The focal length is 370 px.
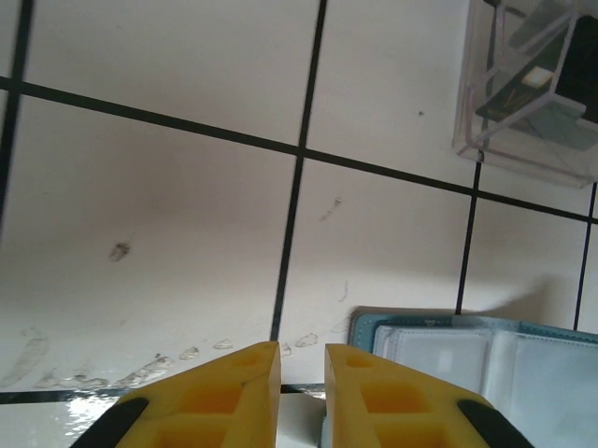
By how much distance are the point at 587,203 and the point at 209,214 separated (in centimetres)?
23.2

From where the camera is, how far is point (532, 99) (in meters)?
0.157

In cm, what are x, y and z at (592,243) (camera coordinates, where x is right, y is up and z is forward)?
(18.8, -1.1, 23.2)

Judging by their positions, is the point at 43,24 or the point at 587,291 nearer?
the point at 43,24

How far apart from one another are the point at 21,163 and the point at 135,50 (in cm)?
5.4

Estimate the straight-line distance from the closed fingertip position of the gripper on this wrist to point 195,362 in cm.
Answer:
6.5

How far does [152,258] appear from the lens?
13.4cm

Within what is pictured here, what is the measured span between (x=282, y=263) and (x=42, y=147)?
9.4 cm

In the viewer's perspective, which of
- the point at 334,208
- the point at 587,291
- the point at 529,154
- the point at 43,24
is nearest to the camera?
the point at 43,24

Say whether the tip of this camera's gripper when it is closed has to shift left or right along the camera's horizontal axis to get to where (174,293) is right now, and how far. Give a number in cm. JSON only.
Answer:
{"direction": "left", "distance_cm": 4.7}

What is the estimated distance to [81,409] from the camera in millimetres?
128

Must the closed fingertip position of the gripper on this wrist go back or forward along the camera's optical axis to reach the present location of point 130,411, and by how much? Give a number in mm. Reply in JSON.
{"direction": "back", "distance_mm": 34}

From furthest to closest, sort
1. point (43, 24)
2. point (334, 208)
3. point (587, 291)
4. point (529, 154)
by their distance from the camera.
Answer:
point (587, 291)
point (529, 154)
point (334, 208)
point (43, 24)

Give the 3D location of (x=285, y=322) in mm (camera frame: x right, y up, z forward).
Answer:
(-5, -40, 155)

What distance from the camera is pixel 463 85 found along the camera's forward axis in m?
0.184

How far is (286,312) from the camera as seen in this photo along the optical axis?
0.155m

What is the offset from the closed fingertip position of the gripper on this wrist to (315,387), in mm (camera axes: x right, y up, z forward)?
(7, -37, 68)

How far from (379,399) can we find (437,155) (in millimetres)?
142

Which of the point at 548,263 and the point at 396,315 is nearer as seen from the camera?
the point at 396,315

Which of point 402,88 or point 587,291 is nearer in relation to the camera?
point 402,88

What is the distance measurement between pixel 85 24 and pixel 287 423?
0.170 meters

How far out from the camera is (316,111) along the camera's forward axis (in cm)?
15.6

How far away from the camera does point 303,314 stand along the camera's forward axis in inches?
6.22

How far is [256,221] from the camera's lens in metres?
0.148

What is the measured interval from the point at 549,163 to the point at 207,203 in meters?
0.191

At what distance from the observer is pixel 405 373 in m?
0.072

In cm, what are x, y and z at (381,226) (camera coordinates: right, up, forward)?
(3.9, 0.0, 17.1)
